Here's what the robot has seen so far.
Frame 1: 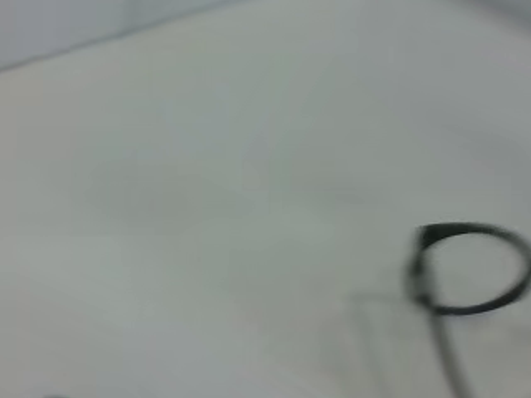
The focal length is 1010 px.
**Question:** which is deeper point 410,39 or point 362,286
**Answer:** Point 410,39

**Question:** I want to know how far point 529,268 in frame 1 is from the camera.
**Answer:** 54.7 centimetres

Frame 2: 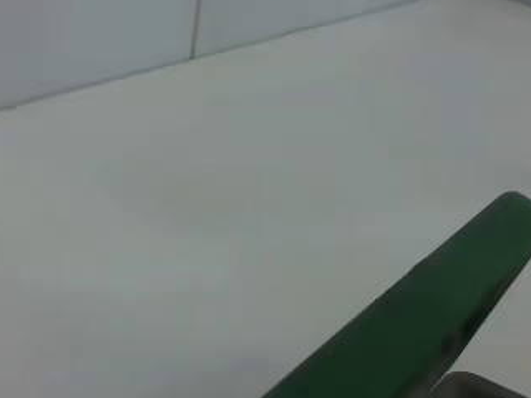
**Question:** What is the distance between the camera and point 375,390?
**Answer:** 19.0 centimetres

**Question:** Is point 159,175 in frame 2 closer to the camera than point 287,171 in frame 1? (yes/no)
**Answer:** Yes

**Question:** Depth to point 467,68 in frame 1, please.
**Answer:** 77.9 centimetres

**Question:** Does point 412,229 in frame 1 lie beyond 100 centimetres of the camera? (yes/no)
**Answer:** No

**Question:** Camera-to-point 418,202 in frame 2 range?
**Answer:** 46.6 centimetres

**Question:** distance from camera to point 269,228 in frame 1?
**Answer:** 52.4 centimetres

